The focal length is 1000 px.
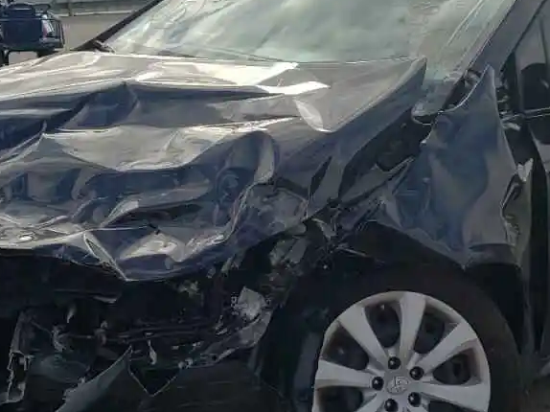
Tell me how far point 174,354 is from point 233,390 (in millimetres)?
159

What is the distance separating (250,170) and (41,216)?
52 centimetres

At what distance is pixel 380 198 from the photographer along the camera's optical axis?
8.48ft

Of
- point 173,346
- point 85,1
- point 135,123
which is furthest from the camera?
point 85,1

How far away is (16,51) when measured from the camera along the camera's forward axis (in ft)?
33.2

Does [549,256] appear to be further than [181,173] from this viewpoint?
Yes

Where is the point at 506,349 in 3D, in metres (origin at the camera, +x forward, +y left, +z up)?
(2.81, -0.65, -0.40)

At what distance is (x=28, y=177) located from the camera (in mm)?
2576

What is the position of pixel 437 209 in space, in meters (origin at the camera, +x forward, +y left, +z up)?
(2.63, -0.43, -0.01)

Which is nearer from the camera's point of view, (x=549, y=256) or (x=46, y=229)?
(x=46, y=229)

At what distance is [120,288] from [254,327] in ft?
1.10

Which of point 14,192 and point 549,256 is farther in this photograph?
point 549,256

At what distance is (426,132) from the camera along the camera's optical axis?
270cm

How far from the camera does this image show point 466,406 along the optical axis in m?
2.77

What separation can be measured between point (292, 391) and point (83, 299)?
576 millimetres

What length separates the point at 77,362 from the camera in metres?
2.32

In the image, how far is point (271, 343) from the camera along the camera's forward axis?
251 centimetres

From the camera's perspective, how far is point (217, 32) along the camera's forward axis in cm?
370

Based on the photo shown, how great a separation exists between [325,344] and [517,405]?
0.65 meters

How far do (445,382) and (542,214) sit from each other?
0.60 meters

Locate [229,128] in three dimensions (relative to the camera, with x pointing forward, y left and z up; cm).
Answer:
(265, 12, 20)

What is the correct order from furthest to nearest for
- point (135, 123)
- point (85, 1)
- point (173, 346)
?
point (85, 1) → point (135, 123) → point (173, 346)

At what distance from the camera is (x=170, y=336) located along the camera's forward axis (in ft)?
7.75
